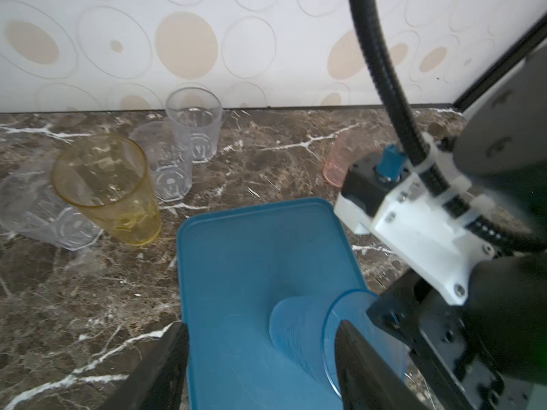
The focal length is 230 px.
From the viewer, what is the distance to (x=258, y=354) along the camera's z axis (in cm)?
29.5

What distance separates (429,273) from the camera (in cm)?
13.5

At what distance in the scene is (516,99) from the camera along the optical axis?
81 millimetres

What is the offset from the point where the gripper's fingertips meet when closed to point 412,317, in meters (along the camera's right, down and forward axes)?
(0.081, 0.006, 0.035)

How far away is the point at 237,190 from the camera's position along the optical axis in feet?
1.315

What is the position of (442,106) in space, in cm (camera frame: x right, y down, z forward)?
(47.3, -25.9, 67.7)

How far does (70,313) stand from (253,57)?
48.0 cm

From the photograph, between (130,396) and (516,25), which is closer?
(130,396)

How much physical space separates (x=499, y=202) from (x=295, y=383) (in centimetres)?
30.4

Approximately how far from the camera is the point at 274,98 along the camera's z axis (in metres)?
0.532

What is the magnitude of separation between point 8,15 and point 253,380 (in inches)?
21.99

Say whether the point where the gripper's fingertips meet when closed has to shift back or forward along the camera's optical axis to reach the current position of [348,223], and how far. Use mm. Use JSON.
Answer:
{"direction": "forward", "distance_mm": 83}

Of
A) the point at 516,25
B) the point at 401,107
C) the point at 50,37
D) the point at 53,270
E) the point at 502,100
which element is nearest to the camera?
the point at 502,100

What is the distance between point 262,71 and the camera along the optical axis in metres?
0.474

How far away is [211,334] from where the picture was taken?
0.293 metres

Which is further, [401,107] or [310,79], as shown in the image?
[310,79]

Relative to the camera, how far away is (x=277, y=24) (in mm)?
410

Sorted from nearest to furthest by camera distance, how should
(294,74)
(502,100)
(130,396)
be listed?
1. (130,396)
2. (502,100)
3. (294,74)

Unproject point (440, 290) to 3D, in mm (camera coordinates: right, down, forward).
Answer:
(92, 44, 133)

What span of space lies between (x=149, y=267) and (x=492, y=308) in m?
0.346

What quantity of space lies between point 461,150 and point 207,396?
1.063ft

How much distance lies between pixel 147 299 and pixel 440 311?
31.5cm

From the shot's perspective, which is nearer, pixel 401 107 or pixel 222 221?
pixel 401 107

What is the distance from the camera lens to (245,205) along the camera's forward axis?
392mm

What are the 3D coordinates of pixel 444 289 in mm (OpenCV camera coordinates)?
(92, 43, 130)

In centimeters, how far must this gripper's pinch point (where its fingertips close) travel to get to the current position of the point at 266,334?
24.1

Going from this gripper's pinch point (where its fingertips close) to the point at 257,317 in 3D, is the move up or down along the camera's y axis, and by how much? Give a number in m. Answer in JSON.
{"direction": "down", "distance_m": 0.093}
